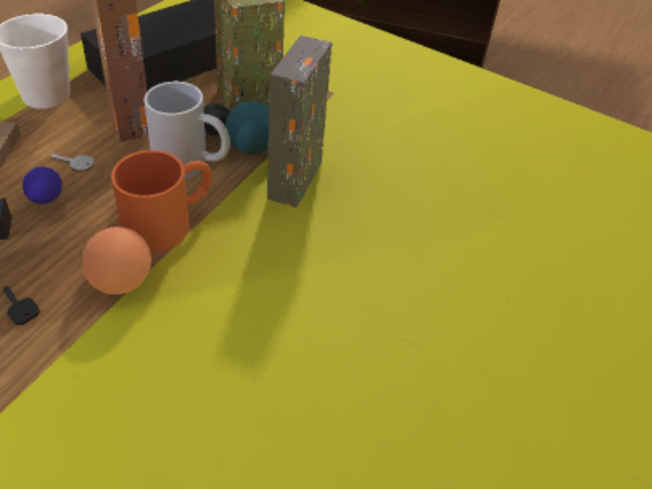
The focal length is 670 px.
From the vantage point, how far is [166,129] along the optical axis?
74.3 centimetres

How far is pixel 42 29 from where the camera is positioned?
33.99 inches

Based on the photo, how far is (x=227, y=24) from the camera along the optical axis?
78.5 cm

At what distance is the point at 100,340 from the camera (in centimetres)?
64.1

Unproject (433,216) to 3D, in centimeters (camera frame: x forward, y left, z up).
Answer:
(79.0, -12.5, 3.5)

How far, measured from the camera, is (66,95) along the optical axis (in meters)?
0.888

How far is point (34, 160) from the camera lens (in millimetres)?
804

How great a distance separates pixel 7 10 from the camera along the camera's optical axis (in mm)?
2260

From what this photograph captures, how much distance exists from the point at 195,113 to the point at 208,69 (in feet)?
0.805

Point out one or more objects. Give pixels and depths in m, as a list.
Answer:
- mug (182,126): 0.743 m
- box (121,53): 0.751 m

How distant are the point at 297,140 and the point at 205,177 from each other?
0.374 ft

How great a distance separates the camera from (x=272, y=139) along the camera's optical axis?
2.358 ft

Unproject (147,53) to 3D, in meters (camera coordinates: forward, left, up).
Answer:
(0.880, 0.245, 0.261)
